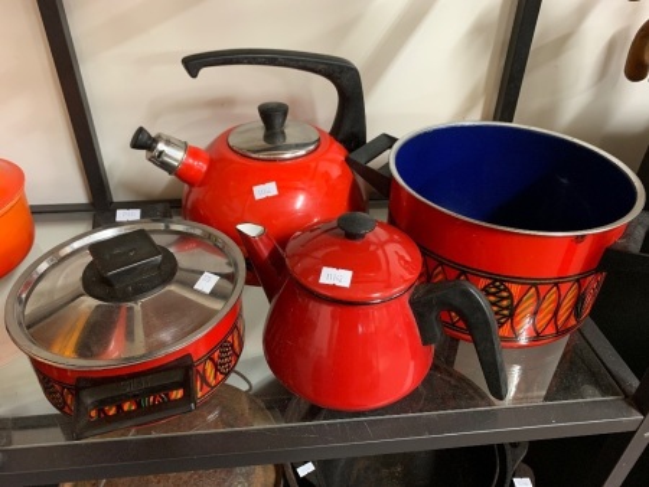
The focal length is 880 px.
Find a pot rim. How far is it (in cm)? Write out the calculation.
Pixel: (80, 245)
Edge pixels: (5, 320), (241, 260)
Size in the image = sqrt((241 - 5)**2 + (320 - 260)**2) = 244 px
Physical size ~ 20.3 cm
Distance from the camera = focal length * physical size / size in the image = 880 * 20.3 / 244 = 73.2 cm
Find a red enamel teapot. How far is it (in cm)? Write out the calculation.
Pixel: (361, 313)
Edge pixels: (251, 261), (502, 365)
Size in the image = sqrt((502 - 251)**2 + (365 - 261)**2) = 272 px
Physical size ~ 21.6 cm
Distance from the camera = focal length * physical size / size in the image = 880 * 21.6 / 272 = 69.9 cm
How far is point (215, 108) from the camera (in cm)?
93.6
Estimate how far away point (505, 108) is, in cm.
94.5
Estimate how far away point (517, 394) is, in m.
0.792
